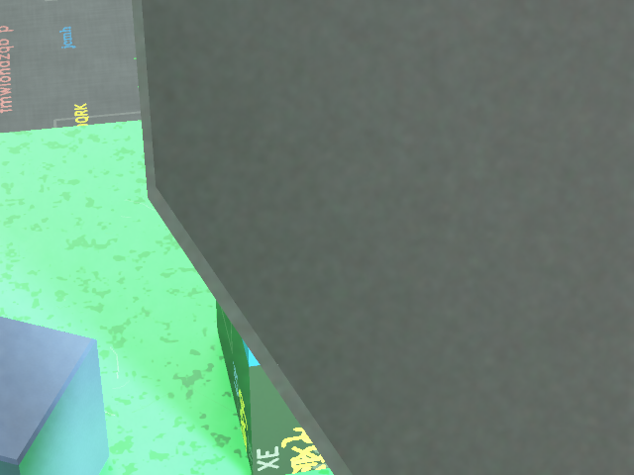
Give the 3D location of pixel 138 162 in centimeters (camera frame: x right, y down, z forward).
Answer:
(-7.1, -3.0, 72.9)

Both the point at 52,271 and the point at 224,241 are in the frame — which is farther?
the point at 52,271

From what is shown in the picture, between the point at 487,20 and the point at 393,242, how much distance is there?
7.6 centimetres

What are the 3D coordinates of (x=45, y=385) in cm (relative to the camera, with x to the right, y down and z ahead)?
(-8.2, 4.5, 55.7)

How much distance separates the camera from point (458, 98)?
1.054 feet

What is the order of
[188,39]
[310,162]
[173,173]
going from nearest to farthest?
1. [310,162]
2. [188,39]
3. [173,173]

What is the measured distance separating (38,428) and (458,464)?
205 millimetres

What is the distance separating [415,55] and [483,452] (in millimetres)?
80

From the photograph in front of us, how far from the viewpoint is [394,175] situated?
357 millimetres

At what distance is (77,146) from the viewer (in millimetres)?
736

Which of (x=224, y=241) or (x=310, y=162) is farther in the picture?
(x=224, y=241)

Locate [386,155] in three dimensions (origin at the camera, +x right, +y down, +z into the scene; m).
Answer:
(0.014, -0.016, 0.358)

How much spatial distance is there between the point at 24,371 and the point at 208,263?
3.91 inches

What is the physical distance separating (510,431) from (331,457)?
0.110 m

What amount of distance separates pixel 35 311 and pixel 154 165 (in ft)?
0.551

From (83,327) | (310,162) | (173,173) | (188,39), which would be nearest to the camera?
(310,162)

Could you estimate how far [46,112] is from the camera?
2275 millimetres

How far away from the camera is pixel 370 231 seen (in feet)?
1.237

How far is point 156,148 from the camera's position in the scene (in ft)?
1.653

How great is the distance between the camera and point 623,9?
0.862 ft

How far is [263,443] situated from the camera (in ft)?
1.939

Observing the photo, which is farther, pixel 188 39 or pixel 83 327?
pixel 83 327

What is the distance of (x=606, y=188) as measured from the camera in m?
0.283
